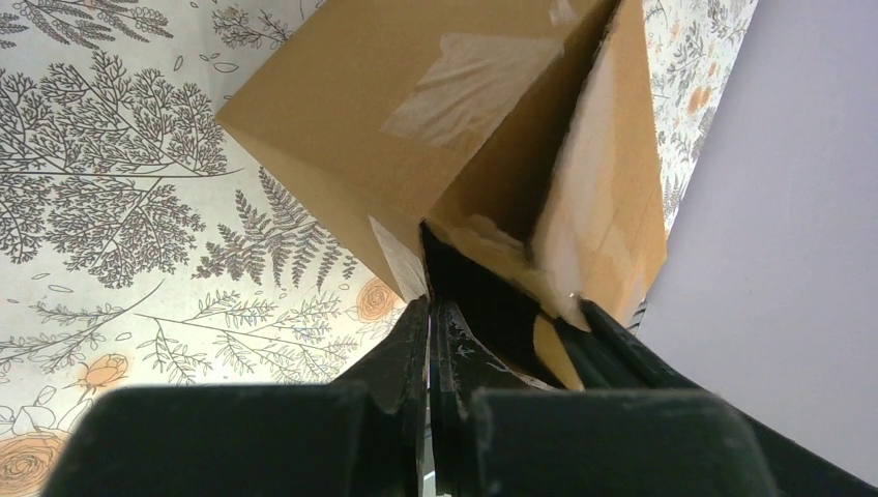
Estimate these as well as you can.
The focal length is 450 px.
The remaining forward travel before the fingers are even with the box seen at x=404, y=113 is five centimetres.
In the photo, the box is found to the left of the gripper.
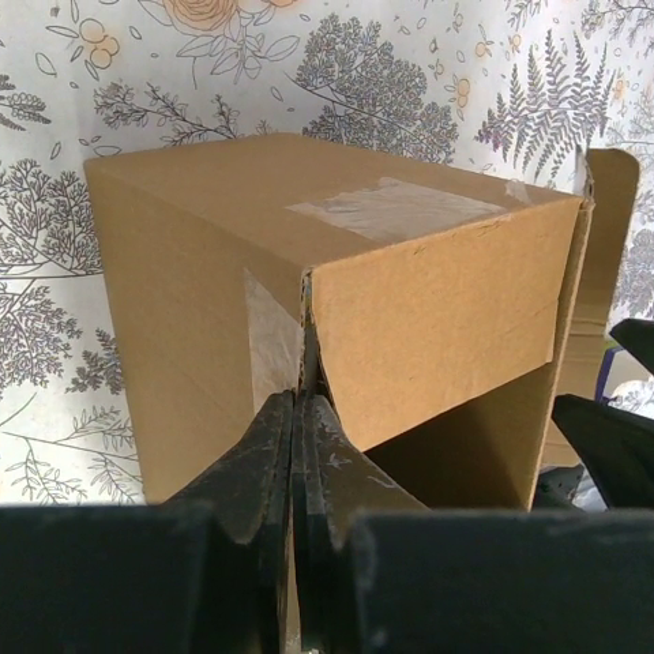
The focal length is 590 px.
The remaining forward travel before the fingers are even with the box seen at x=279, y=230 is three centimetres.
